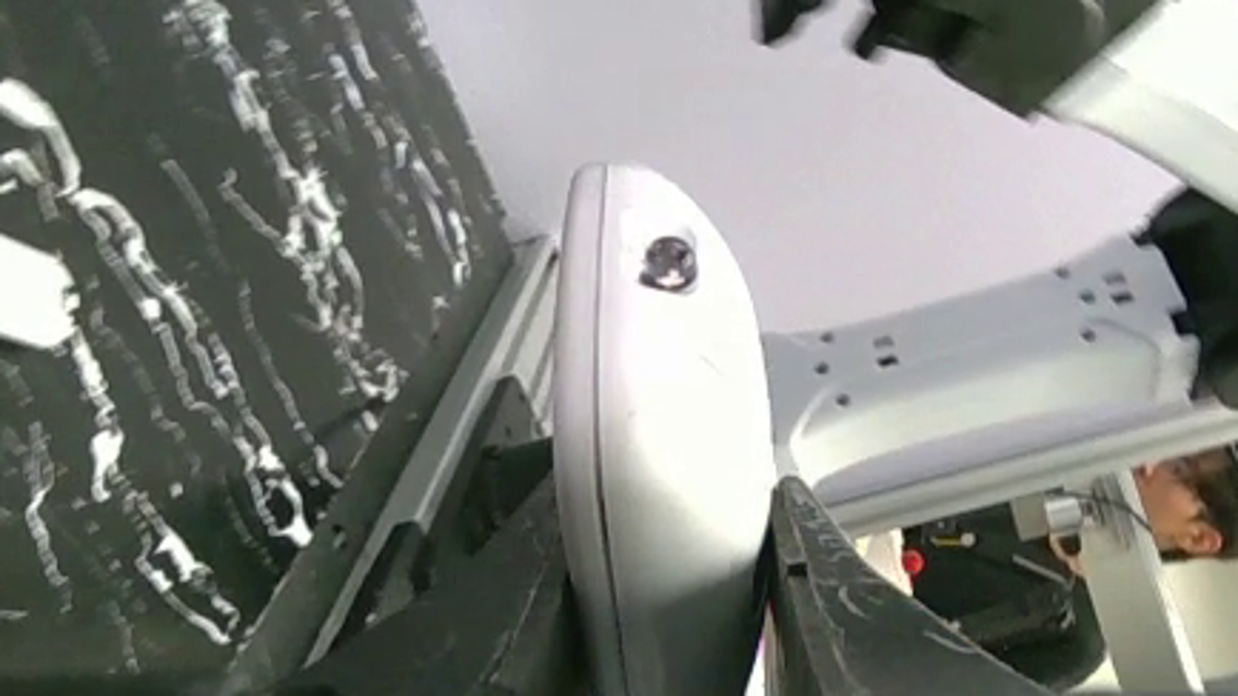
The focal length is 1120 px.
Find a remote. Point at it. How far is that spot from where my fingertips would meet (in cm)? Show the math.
Where the fingertips would meet: pixel (674, 497), depth ≈ 14.9 cm
Remote: pixel (663, 512), depth ≈ 10.0 cm
Ahead = object depth - fingertip depth = 10.0 - 14.9 = -4.9 cm
Right of the fingertips ≈ 0.0 cm
Down from the fingertips ≈ -0.5 cm
Total distance = √(ahead² + right² + down²) = √((-4.9)² + 0.0² + (-0.5)²) = 4.9 cm
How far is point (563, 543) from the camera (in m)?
0.106
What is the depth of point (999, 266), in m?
0.828
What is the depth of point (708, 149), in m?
0.794
